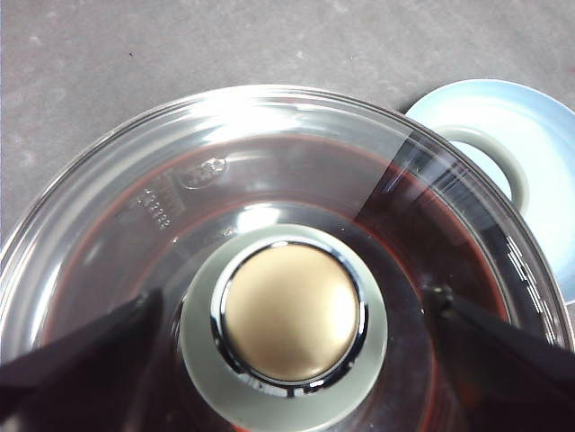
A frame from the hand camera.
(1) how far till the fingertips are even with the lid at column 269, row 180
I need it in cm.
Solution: 10.5cm.
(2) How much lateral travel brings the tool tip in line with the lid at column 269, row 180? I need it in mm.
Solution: Left by 14mm.
